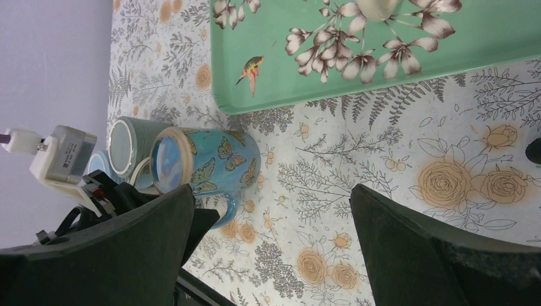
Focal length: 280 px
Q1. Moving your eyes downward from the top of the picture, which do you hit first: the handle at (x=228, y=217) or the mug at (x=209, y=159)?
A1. the mug

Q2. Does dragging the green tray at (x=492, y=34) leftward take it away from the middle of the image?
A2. no

